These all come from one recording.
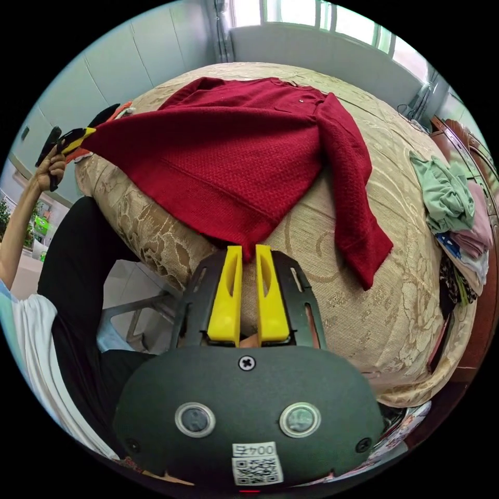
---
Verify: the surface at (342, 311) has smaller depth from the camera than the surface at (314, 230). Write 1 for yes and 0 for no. 1
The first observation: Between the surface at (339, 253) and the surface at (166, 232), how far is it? 0.249 meters
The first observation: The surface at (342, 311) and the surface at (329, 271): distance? 0.056 meters
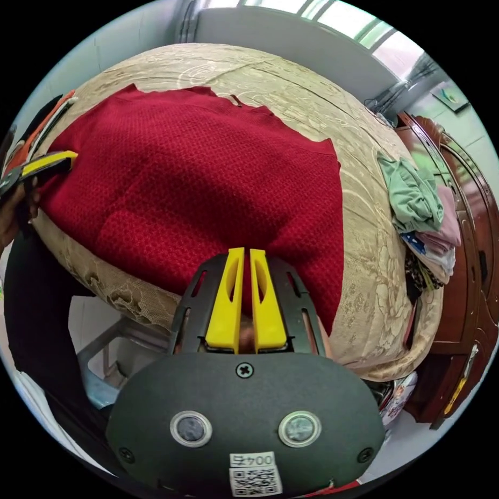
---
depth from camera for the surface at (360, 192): 0.287 meters
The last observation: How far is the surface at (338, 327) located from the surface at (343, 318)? 0.017 meters
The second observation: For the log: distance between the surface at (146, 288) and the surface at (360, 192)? 0.446 meters
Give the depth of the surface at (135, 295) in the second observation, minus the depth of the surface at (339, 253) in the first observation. -0.036 meters
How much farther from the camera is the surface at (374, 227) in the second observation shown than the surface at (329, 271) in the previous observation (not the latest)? 0.102 meters
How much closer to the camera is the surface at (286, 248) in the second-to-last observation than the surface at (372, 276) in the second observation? 0.049 meters
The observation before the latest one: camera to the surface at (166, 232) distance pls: 0.194 meters
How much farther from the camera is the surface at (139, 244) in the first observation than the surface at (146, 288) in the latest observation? 0.071 meters
